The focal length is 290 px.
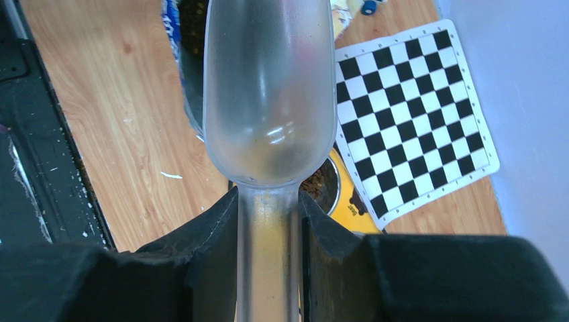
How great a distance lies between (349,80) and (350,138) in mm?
108

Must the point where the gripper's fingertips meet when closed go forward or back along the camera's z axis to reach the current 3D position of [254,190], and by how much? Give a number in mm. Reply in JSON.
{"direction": "back", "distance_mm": 26}

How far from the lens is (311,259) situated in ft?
0.200

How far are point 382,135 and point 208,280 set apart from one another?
528 mm

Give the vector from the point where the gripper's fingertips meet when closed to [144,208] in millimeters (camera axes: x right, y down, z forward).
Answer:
(-206, 59, 295)

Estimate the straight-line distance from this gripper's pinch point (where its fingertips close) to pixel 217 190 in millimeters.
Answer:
339

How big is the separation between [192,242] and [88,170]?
0.437m

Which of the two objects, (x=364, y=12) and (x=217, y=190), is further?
(x=364, y=12)

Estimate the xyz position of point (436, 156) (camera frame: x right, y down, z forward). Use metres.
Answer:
(0.310, -0.005, 0.573)

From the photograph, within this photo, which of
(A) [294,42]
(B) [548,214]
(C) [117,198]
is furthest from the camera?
(B) [548,214]

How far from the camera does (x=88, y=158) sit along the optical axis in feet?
1.402

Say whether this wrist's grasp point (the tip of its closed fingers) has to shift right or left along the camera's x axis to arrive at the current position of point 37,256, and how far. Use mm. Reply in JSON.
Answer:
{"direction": "left", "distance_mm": 22}

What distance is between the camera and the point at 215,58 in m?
0.123

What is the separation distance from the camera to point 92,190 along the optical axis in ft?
1.415

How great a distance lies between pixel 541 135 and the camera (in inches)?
19.94

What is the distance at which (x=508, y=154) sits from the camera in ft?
1.872

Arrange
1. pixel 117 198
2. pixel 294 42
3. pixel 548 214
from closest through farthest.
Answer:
pixel 294 42
pixel 117 198
pixel 548 214

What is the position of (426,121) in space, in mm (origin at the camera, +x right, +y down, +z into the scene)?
(288, -75, 570)

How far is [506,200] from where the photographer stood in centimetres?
60.4

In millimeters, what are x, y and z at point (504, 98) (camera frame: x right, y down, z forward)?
(426, -117, 545)

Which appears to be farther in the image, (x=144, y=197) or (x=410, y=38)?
(x=410, y=38)

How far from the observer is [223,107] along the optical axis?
12.1 centimetres

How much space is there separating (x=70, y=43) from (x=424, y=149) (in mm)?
634

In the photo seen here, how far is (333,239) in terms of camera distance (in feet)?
0.268

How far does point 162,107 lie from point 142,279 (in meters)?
0.457

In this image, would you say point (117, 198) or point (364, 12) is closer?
point (117, 198)

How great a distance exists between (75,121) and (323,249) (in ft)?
1.579
